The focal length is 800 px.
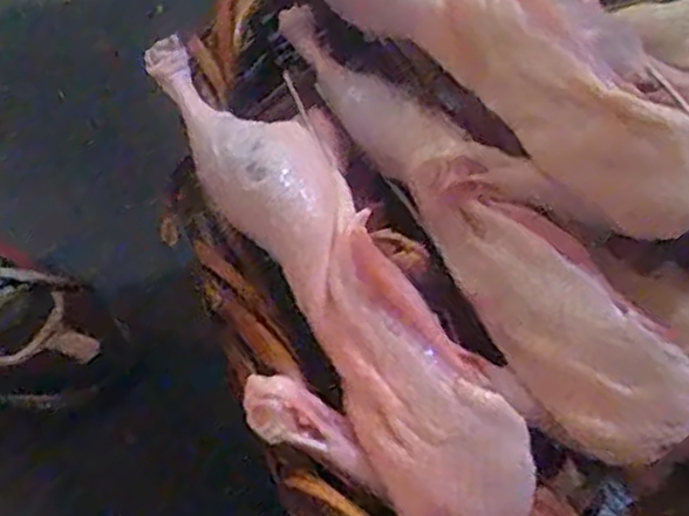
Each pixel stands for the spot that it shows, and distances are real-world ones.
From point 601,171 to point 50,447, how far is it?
47.9cm

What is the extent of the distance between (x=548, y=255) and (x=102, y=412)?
404 mm

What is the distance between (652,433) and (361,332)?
0.118 meters

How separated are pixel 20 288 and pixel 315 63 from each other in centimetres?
33.4

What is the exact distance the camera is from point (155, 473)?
23.56 inches

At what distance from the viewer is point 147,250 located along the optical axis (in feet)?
3.434

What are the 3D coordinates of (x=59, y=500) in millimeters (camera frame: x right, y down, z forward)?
(-215, 181, 617)

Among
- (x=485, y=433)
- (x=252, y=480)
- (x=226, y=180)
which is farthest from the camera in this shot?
(x=252, y=480)

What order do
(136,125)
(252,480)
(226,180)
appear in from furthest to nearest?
(136,125) > (252,480) > (226,180)

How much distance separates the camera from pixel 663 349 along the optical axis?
1.021 ft

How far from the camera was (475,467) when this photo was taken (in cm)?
28.6

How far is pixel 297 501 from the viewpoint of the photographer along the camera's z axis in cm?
29.2

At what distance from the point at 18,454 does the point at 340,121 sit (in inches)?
16.23

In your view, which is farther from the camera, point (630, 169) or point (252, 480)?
point (252, 480)

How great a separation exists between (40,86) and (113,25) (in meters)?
0.119

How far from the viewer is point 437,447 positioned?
283 millimetres

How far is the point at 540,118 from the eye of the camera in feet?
1.026

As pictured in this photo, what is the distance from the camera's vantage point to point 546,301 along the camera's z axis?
320 mm

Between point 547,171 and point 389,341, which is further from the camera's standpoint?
point 547,171

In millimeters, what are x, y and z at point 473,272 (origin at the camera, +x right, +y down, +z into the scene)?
(54, 5, 338)

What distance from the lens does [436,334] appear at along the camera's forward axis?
294mm

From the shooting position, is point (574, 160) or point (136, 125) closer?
point (574, 160)

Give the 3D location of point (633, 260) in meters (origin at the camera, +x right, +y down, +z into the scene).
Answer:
(0.124, 0.001, 0.352)
